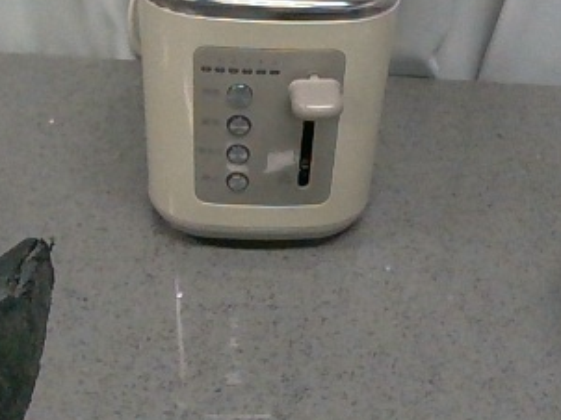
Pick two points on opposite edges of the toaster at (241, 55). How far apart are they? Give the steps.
Physical size ~ 14.7 cm
Edges: (136, 50), (389, 62)
Size in the image = sqrt((389 - 136)**2 + (62 - 50)**2) = 253 px
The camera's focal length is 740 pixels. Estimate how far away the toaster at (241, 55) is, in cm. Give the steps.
Distance from the camera = focal length * physical size / size in the image = 740 * 14.7 / 253 = 43.0 cm
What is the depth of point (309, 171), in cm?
45.2
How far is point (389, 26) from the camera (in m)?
0.424
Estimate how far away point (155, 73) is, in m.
0.426
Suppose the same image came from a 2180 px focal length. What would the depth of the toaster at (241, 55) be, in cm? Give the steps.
Distance from the camera = focal length * physical size / size in the image = 2180 * 14.7 / 253 = 126.7 cm
